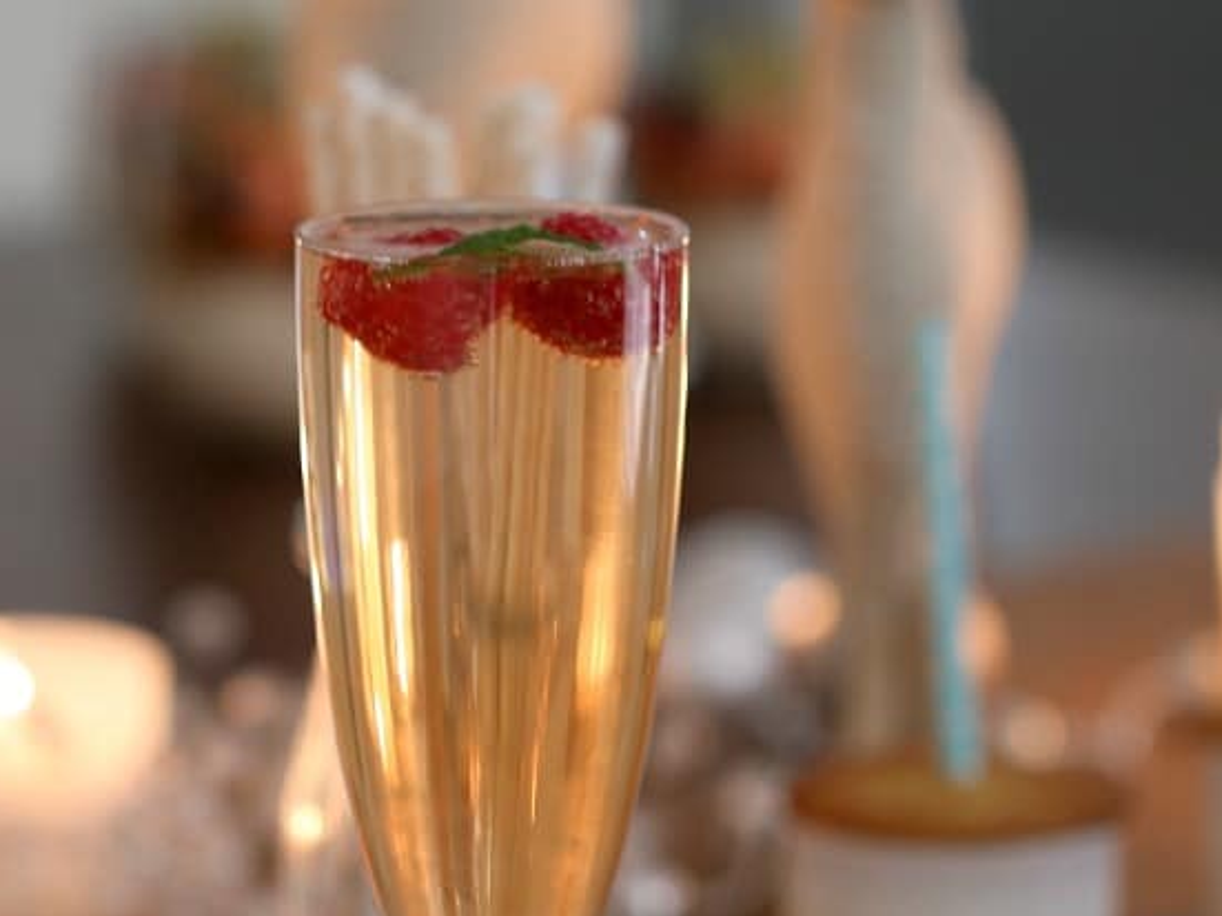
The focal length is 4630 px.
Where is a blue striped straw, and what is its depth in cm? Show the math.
Location: (948, 562)
Edges: (930, 322), (961, 779)
Span in the image = sqrt((961 - 930)^2 + (779 - 322)^2) = 458 px
Physical span: about 10.5 cm
Distance from the camera = focal length * physical span / span in the image = 4630 * 10.5 / 458 = 106.1 cm
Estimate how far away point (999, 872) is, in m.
1.049
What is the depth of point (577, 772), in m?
0.848
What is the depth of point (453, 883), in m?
0.850
